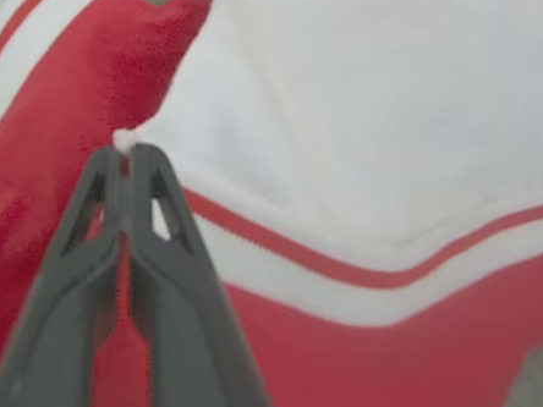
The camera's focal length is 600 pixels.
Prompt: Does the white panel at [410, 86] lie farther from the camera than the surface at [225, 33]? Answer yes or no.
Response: Yes.

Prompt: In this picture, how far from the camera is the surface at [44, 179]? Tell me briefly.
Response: Estimated at 123 millimetres.

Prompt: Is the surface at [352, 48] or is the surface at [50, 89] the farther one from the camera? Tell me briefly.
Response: The surface at [352, 48] is the farther one.

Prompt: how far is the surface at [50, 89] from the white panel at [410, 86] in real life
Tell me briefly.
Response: roughly 103 millimetres

